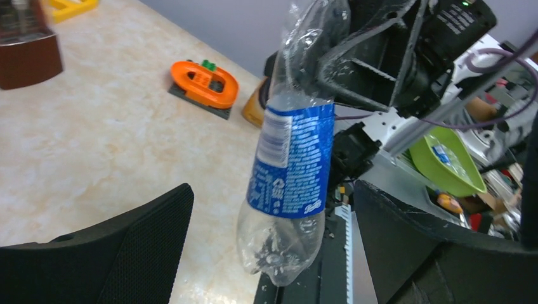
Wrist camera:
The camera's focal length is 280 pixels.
Q1. Width of the bottle at (281, 221) greater than 40 mm?
[A] No
[B] Yes
A1. B

